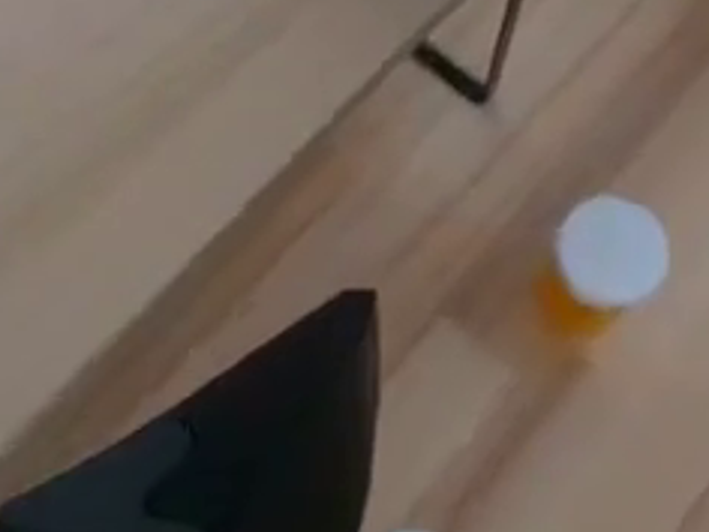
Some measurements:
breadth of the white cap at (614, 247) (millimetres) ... 44
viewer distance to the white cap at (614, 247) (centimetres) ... 38.3
